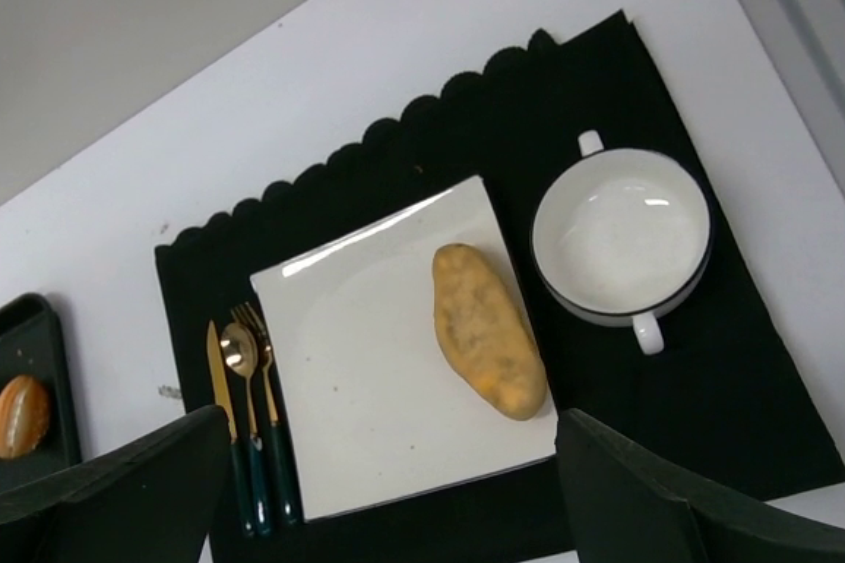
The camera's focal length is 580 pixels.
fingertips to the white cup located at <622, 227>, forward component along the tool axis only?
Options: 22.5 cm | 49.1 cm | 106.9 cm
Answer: 22.5 cm
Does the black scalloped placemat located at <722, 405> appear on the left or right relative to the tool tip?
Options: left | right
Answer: right
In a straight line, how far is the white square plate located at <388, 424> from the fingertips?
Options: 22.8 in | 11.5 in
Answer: 11.5 in
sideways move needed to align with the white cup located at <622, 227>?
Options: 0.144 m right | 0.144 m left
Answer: 0.144 m right
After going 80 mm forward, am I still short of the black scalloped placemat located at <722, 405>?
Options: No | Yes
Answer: Yes
